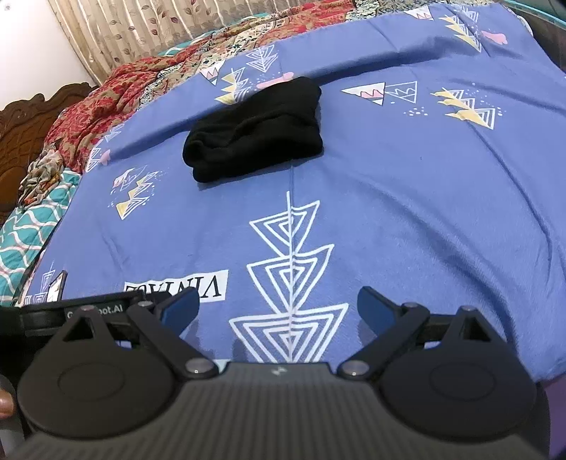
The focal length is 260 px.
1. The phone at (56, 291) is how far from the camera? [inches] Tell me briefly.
It's roughly 14.1 in from the lens.
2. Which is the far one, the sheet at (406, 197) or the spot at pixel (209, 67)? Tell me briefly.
Probably the spot at pixel (209, 67).
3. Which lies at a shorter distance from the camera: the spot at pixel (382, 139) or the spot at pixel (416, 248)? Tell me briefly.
The spot at pixel (416, 248) is closer to the camera.
